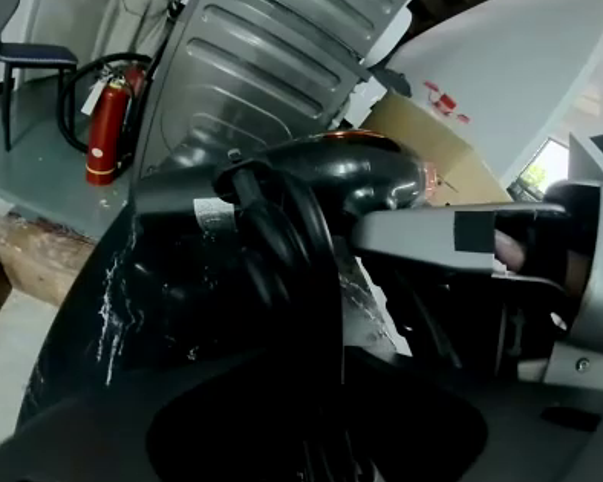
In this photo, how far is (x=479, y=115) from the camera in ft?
3.142

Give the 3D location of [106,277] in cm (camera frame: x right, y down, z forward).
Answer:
(-12.7, 2.4, 12.6)

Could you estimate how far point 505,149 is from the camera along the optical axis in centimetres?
81.6

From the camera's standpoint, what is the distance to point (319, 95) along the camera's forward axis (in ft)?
1.945

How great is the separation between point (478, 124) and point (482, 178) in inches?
30.02

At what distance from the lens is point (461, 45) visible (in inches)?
43.49

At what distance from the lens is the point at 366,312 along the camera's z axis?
0.248 metres

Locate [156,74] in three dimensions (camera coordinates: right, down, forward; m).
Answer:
(-0.388, -0.438, 0.480)

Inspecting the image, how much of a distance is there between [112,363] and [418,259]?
0.535 ft

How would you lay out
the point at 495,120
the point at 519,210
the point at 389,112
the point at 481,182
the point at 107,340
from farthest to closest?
1. the point at 495,120
2. the point at 389,112
3. the point at 481,182
4. the point at 107,340
5. the point at 519,210

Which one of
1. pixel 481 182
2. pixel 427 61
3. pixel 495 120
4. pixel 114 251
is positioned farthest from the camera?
pixel 427 61

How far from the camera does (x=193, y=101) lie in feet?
1.798

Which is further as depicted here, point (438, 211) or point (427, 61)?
point (427, 61)

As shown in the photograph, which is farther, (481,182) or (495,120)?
(495,120)

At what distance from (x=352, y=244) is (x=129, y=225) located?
0.172m

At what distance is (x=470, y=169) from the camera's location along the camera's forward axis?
19.85 inches

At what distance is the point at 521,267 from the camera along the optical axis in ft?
0.244

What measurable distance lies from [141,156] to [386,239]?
0.791m

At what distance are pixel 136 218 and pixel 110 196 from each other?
3.138 feet

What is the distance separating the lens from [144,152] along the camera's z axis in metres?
0.616

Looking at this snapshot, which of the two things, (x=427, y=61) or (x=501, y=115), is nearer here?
(x=501, y=115)

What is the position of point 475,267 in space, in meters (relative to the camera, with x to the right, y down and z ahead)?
(0.068, 0.011, 0.077)

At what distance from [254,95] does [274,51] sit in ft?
0.425
